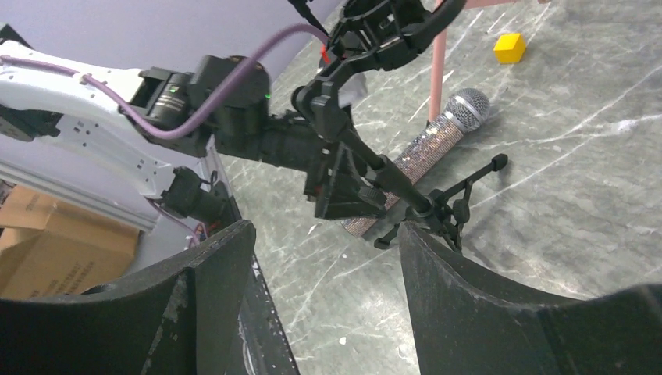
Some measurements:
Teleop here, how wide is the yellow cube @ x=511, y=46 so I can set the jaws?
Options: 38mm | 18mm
38mm
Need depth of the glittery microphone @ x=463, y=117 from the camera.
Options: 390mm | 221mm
390mm
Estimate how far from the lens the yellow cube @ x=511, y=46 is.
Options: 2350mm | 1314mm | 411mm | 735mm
411mm
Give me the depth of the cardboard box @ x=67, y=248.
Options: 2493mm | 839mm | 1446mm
839mm
